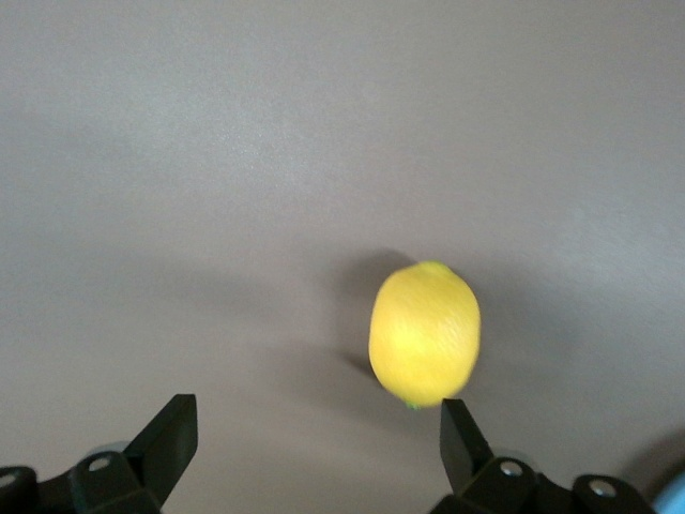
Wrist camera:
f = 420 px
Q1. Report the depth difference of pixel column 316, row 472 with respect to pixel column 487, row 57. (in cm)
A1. 4.0cm

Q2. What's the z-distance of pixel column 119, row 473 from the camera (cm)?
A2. 10.0cm

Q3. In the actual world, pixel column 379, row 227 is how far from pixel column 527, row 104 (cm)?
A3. 12.1cm

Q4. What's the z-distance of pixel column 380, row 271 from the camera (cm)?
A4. 27.7cm

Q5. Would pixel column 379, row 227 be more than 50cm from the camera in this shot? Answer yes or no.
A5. no

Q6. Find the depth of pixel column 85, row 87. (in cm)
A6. 26.8cm

